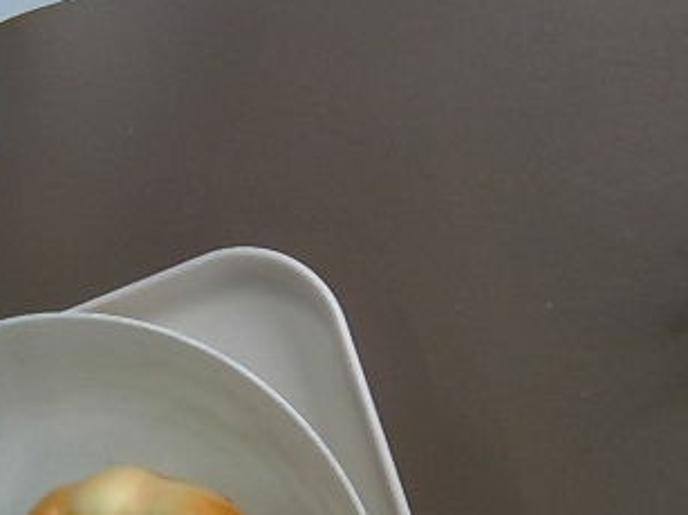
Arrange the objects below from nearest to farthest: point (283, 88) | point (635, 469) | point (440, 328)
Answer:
1. point (635, 469)
2. point (440, 328)
3. point (283, 88)

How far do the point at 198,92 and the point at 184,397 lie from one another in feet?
0.329

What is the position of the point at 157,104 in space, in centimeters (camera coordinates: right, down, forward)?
(-6.2, -5.1, 34.6)

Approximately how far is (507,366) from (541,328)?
1.5cm

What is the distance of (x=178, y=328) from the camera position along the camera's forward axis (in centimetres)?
32.5

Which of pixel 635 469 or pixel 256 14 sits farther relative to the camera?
pixel 256 14

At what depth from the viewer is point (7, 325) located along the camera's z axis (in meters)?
0.315

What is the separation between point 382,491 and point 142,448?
0.254 feet

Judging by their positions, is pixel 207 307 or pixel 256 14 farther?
pixel 256 14

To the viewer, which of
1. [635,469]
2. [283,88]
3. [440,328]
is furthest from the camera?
[283,88]

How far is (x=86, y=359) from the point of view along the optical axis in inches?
12.71

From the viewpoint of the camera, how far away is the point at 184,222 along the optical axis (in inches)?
13.15

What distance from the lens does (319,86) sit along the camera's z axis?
33.5 centimetres

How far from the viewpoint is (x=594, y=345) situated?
298mm

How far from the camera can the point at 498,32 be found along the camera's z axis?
0.326 m

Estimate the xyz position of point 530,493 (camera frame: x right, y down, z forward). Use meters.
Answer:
(0.053, 0.067, 0.293)

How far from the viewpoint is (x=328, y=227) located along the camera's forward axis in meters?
0.323

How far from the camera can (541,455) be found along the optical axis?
0.966 feet

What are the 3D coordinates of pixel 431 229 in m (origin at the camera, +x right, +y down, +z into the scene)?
(0.026, -0.008, 0.317)

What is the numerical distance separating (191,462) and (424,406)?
0.244 feet

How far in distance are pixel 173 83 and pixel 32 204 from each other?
62mm

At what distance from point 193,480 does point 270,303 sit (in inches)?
2.35
